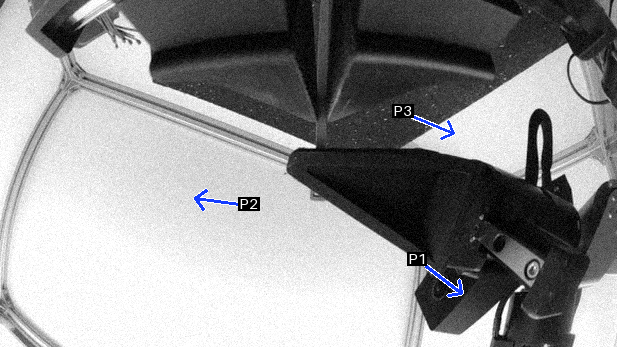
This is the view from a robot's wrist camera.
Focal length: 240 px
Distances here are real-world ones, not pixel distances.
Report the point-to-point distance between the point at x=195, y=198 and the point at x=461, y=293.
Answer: 58.4 centimeters
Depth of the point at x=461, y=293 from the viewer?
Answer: 9.8 centimeters
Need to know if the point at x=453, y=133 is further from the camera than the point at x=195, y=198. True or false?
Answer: false
